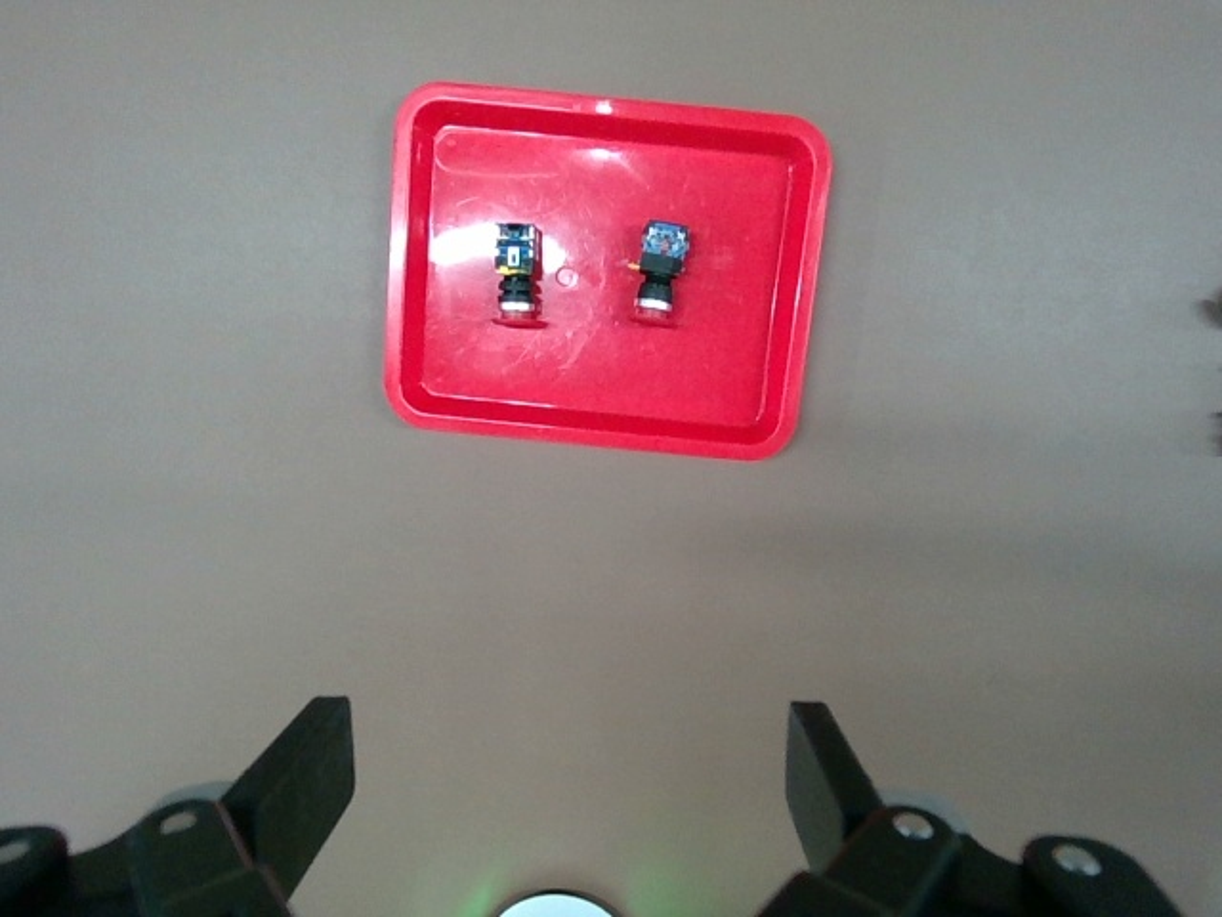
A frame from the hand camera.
<question>Give the pixel coordinates of a red tray.</question>
<answer>(411, 251)</answer>
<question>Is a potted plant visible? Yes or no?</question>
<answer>no</answer>
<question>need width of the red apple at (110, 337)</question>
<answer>I can't tell, because I don't see any red apple.</answer>
